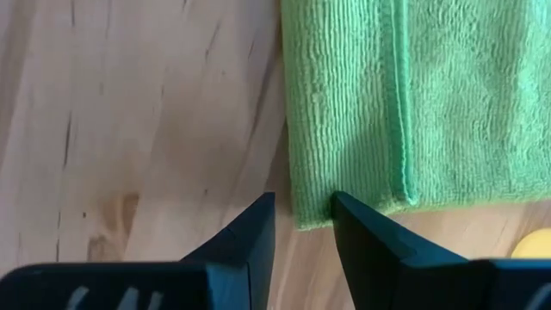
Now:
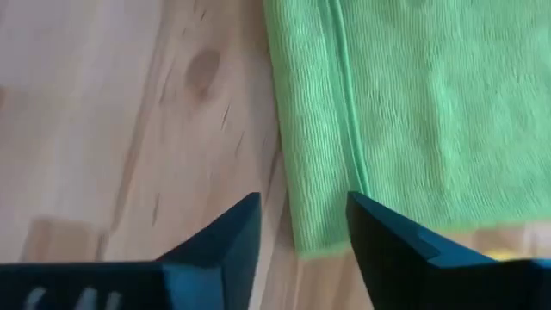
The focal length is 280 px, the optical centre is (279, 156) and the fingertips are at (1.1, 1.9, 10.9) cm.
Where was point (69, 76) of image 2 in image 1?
out of view
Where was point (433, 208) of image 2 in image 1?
[489, 167]
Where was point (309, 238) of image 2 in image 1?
[311, 207]
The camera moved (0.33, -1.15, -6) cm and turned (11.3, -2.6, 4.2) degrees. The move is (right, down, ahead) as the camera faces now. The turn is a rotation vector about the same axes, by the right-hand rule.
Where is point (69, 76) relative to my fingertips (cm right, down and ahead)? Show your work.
Match in image 1: out of view, so can't triangulate
Depth ≈ 15.6 cm
Right of the camera ≈ -11.9 cm
Down from the camera ≈ -4.5 cm
From the fingertips = (right, down, depth) - fingertips = (-11.9, -4.5, 15.6) - (1.1, 1.9, 10.9) = (-13.0, -6.4, 4.7) cm
Would the fingertips close on that exact spot? no
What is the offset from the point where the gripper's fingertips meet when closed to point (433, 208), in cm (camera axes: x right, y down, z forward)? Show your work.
Match in image 1: (489, 167)
Lens distortion: small
Without the rotation = (489, 167) rotated by (-11.3, 2.6, -4.2) degrees = (517, 208)
Shift in x = 517 - 433 = 84 px
Pixels from centre = 517 - 279 = 238 px
Depth = (focal length * move right - pixels from centre * move ahead) / shift = (280 * 0.33 - 238 * (-6)) / 84 = (92.4 - (-1428)) / 84 = 1520.4 / 84 = 18.1 cm
Right of the camera = (x - centre x) * depth / focal length = (433 - 279) * 18.1 / 280 = 10.0 cm
Down from the camera = (y - centre y) * depth / focal length = (208 - 156) * 18.1 / 280 = 3.4 cm
From the fingertips = (right, down, depth) - fingertips = (10.0, 3.4, 18.1) - (1.1, 1.9, 10.9) = (8.9, 1.5, 7.2) cm
Would the fingertips close on that exact spot? no
